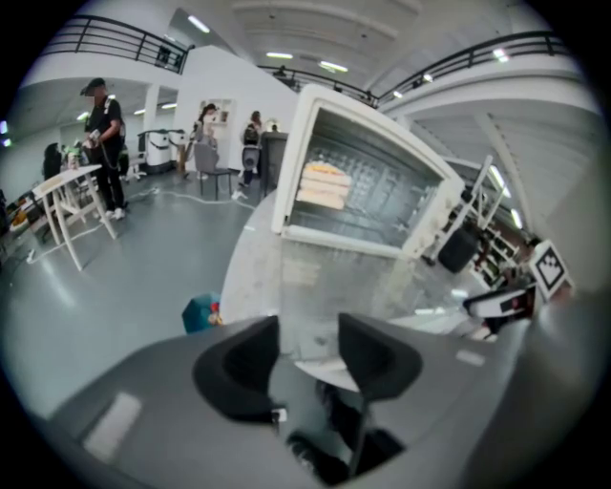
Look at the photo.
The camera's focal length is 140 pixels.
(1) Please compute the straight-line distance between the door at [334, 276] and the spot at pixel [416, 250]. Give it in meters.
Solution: 0.285 meters
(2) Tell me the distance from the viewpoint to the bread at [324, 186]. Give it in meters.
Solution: 0.250 meters
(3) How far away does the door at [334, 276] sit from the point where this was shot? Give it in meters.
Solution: 0.243 meters
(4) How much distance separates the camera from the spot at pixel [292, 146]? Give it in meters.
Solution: 0.188 meters
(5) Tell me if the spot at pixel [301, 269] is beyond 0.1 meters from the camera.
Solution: yes
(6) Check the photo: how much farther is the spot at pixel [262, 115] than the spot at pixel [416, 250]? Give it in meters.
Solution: 2.315 meters
